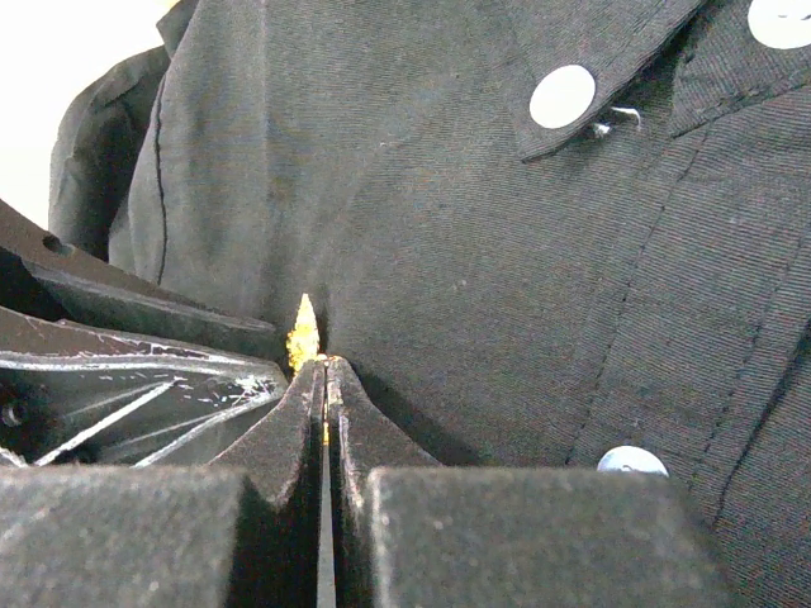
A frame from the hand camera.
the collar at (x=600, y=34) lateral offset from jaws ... Right by 5cm
